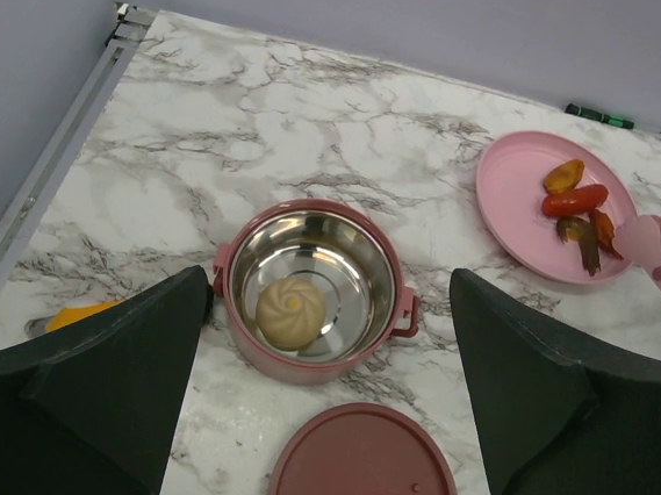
[request] Distance of the food at (291, 308) from the gripper fingertips? Roughly is fine. Reply in plain English.
[reply] Measured at the fingertips, my distance to the food at (291, 308) is 231mm.
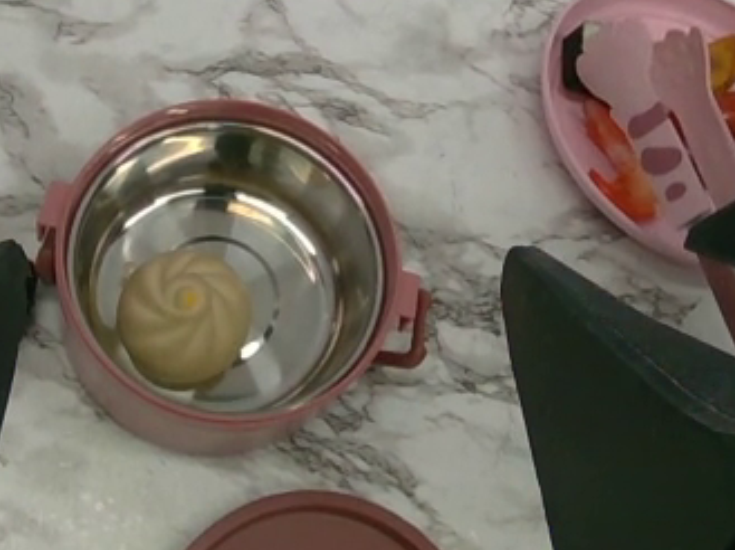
[request] Distance of the food at (184, 311) from the gripper fingertips? Roughly is fine. Reply in plain English.
[reply] Measured at the fingertips, my distance to the food at (184, 311) is 232mm.
